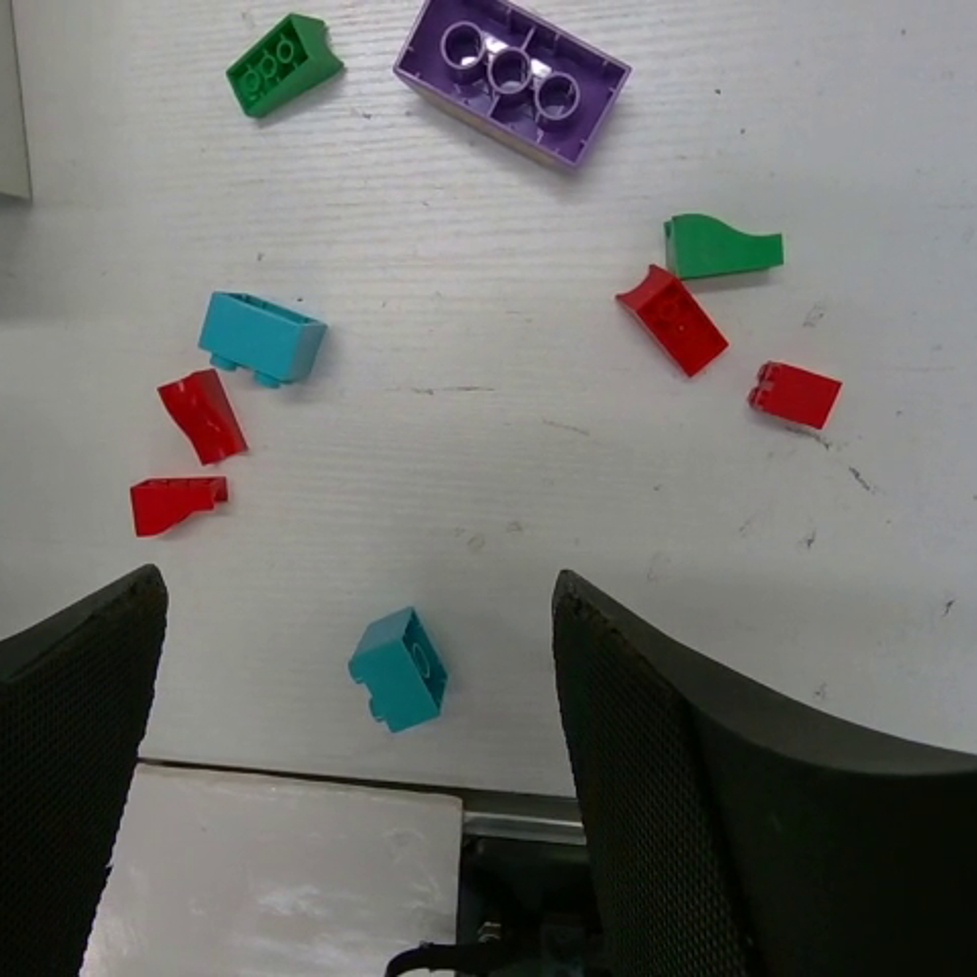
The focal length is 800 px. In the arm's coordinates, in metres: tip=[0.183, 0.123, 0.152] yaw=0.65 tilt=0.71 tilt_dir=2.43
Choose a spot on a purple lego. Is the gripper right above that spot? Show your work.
Purple lego: pixel (491, 62)
Spot straight below the gripper: (444, 470)
Error right in the image ≈ 0.015 m
Error up in the image ≈ 0.128 m
Image right, in the arm's axes = (cos(yaw), sin(yaw)) = (cos(0.65), sin(0.65)) = (0.796, 0.605)
Image up, in the arm's axes = (-sin(yaw), cos(yaw)) = (-0.605, 0.796)
Move = error right · image right + error up · image up = 0.015 · (0.796, 0.605) + 0.128 · (-0.605, 0.796) = (-0.065, 0.111) m
Goal = tip + move = (0.183, 0.123) + (-0.065, 0.111) = (0.118, 0.234) m
Distance to move = √((-0.065)² + 0.111²) = 0.129 m
Lined up (within 0.02 m)? 0.129 ≥ 0.02, so no
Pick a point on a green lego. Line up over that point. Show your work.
Green lego: pixel (292, 60)
Spot straight below the gripper: (444, 470)
Error right in the image ≈ -0.049 m
Error up in the image ≈ 0.134 m
Image right, in the arm's axes = (cos(yaw), sin(yaw)) = (cos(0.65), sin(0.65)) = (0.796, 0.605)
Image up, in the arm's axes = (-sin(yaw), cos(yaw)) = (-0.605, 0.796)
Move = error right · image right + error up · image up = -0.049 · (0.796, 0.605) + 0.134 · (-0.605, 0.796) = (-0.120, 0.077) m
Goal = tip + move = (0.183, 0.123) + (-0.120, 0.077) = (0.063, 0.200) m
Distance to move = √((-0.120)² + 0.077²) = 0.143 m
Lined up before the move (within 0.02 m)? 0.143 ≥ 0.02, so no
